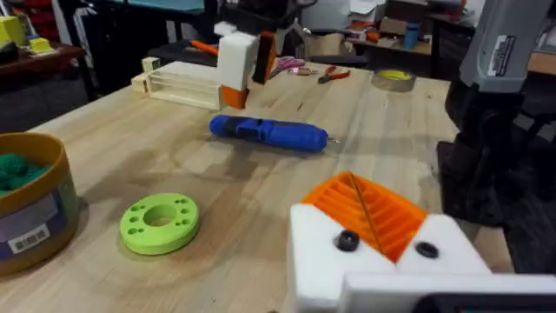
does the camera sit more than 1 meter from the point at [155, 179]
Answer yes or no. no
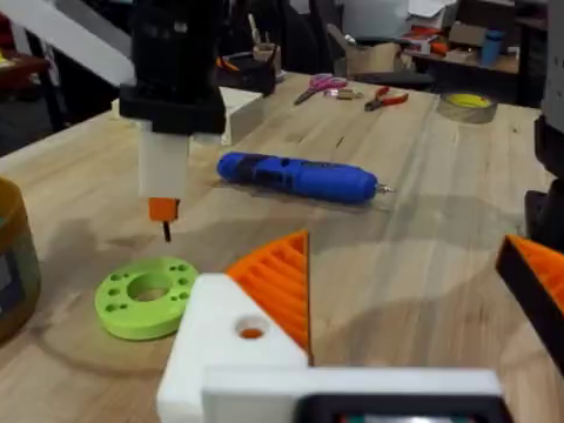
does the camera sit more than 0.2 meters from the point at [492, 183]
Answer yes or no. yes
